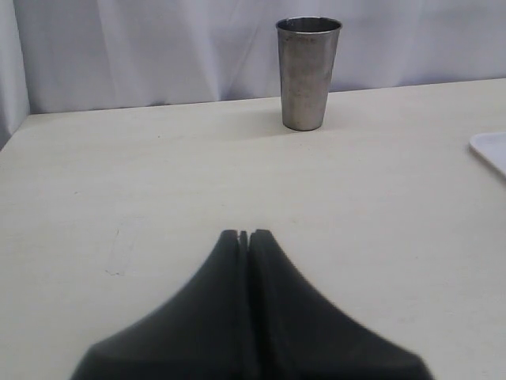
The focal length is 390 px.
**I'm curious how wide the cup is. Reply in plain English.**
The real width of the cup is roughly 72 mm.

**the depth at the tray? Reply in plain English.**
In this image, the depth of the tray is roughly 512 mm.

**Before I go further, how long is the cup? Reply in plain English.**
Based on the photo, the length of the cup is estimated at 159 mm.

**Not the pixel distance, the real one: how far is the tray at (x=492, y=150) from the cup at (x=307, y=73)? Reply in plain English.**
The distance separating the tray and the cup is roughly 260 mm.

